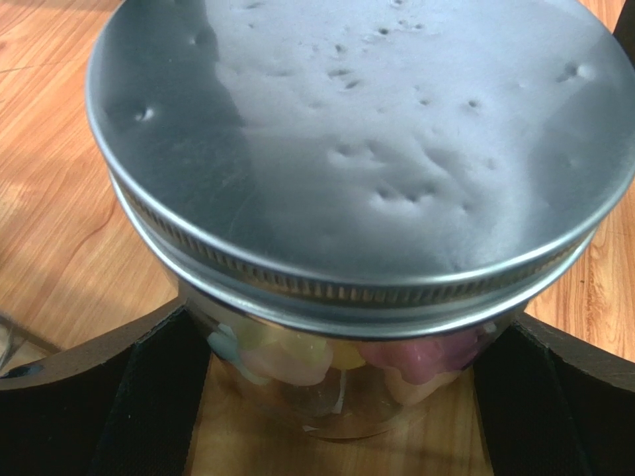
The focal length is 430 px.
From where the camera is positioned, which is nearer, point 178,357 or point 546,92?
point 546,92

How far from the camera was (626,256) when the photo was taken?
0.156 meters

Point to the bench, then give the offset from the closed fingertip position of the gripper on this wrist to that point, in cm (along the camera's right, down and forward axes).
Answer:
(12, 149), offset (-14.8, -6.1, 5.6)

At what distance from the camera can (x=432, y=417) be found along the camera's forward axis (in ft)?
0.430

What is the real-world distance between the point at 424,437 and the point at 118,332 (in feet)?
0.301

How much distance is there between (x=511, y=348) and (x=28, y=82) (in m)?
0.259

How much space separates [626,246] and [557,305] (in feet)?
0.135

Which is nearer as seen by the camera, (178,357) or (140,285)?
(178,357)

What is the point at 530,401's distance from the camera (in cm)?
9.4

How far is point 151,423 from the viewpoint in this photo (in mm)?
100

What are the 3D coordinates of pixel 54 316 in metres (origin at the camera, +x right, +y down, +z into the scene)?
(-0.094, 0.028, 0.158)

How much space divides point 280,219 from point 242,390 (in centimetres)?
9.0

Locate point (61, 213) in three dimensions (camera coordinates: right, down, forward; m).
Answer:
(-0.105, -0.010, 0.183)

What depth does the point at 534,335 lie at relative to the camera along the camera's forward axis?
3.80 inches

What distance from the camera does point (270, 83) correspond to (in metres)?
0.066

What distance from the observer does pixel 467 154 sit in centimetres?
5.9

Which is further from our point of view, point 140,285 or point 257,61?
point 140,285

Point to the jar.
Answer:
(331, 391)

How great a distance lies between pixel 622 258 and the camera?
156 mm
